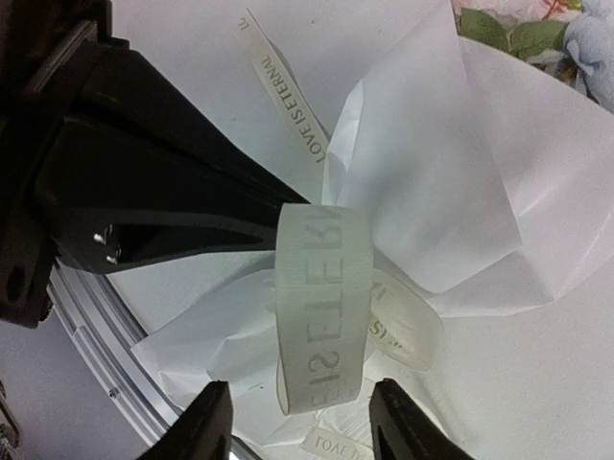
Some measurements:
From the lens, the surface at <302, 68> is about 265 mm away.
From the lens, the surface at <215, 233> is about 108 mm away.
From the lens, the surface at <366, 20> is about 251 mm away.
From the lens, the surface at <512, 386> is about 207 mm away.
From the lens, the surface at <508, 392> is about 207 mm away.
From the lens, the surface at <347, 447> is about 240 mm away.
